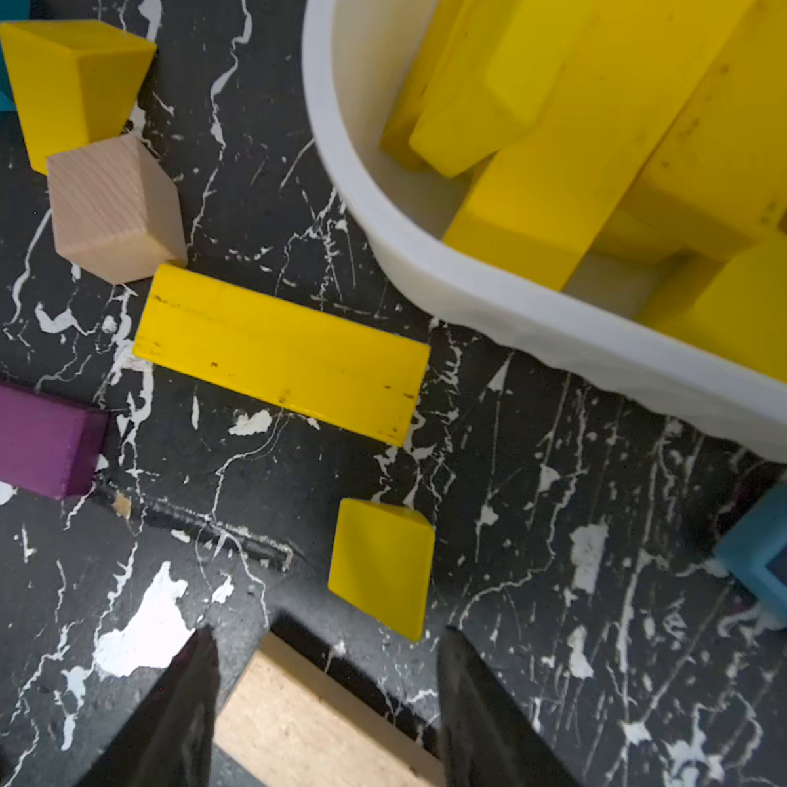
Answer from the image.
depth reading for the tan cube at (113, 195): 12.8 cm
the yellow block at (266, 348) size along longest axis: 8.9 cm
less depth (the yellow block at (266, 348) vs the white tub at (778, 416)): The white tub
